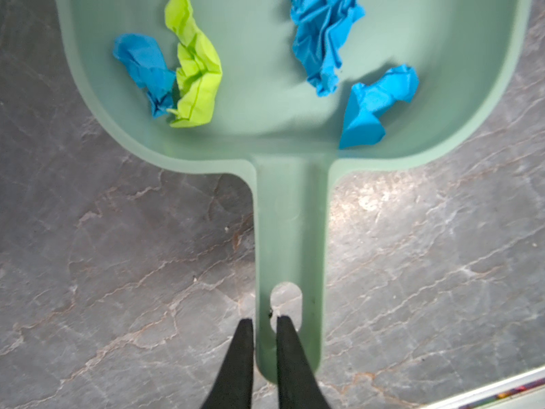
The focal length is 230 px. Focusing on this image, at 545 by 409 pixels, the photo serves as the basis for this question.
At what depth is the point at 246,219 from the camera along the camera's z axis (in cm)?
11.7

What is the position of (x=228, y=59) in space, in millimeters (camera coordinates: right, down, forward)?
(-19, -57, 96)

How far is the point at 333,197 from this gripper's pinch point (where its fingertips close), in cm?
6.8

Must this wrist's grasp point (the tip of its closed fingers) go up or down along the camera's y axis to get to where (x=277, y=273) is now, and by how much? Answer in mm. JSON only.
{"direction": "up", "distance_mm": 24}

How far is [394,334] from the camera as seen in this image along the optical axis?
0.144 m

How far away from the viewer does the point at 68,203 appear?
0.360 ft

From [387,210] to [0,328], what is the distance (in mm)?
229

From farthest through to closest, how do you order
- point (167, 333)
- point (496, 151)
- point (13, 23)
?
point (167, 333) → point (496, 151) → point (13, 23)

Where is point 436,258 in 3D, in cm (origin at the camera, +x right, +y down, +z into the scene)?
(8.9, 2.7, 13.0)

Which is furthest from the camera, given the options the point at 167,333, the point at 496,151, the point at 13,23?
the point at 167,333

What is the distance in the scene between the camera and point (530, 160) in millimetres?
117

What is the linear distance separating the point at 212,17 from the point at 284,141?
0.055 meters

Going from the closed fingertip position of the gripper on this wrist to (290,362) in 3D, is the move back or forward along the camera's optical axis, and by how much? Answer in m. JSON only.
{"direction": "back", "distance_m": 0.029}

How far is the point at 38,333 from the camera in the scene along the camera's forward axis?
13.1cm

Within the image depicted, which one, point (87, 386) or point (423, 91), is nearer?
point (423, 91)

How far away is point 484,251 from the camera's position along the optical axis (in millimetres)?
131

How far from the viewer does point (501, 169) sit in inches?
4.64

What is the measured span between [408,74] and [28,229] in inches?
7.55

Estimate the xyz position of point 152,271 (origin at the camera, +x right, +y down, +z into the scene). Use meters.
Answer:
(-0.066, 0.034, 0.123)

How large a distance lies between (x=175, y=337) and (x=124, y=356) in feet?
0.118

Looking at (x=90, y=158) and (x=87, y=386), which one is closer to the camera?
(x=90, y=158)

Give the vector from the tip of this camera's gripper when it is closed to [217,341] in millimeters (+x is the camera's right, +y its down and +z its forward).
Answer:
(-28, 28, 44)

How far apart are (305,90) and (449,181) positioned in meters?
0.083

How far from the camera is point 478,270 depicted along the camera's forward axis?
0.440ft

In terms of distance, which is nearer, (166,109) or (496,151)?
(166,109)

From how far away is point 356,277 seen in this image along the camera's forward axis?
5.16 inches

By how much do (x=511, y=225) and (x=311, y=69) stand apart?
0.425 ft
